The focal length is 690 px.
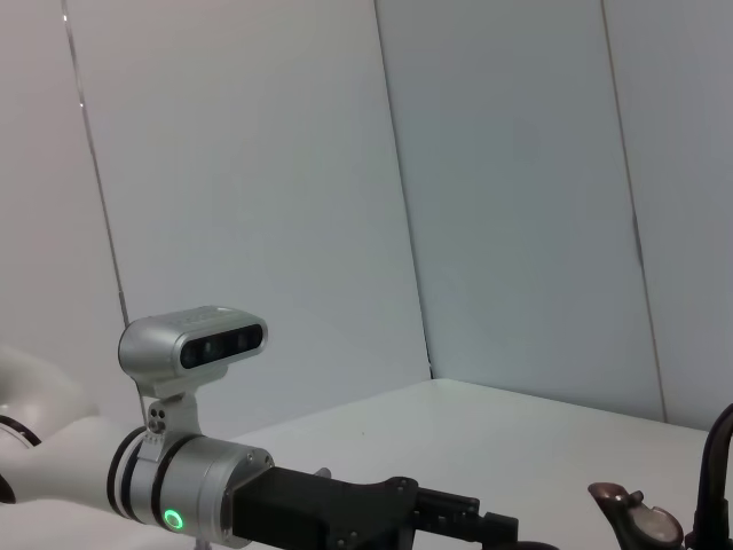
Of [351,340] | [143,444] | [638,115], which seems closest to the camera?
[143,444]

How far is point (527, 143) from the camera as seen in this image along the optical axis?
75.6 cm

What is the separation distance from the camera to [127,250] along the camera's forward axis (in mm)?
810

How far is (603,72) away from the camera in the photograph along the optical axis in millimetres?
656

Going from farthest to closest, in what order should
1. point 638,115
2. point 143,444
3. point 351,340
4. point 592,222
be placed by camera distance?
1. point 351,340
2. point 592,222
3. point 638,115
4. point 143,444

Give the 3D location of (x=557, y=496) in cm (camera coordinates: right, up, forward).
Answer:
(14.3, -17.2, 54.7)

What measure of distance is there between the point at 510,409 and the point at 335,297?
0.279m

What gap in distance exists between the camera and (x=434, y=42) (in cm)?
85.2

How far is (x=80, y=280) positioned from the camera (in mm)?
788

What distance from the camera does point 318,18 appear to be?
0.911 meters

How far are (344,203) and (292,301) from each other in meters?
0.151

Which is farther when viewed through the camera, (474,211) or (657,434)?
(474,211)

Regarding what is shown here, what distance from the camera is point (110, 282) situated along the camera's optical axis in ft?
2.634

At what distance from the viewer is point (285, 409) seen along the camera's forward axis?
90.6 cm

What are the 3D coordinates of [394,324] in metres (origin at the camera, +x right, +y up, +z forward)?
(0.029, -0.068, 0.978)

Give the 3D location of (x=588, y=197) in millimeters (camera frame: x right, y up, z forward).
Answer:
(215, 79, 701)

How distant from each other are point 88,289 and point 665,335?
2.017 feet

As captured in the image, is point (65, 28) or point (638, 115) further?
point (65, 28)

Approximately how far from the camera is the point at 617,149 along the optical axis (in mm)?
660

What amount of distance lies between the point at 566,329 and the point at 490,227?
6.06 inches

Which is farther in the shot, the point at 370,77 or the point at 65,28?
the point at 370,77

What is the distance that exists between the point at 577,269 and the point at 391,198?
12.55 inches

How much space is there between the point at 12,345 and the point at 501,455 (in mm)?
529
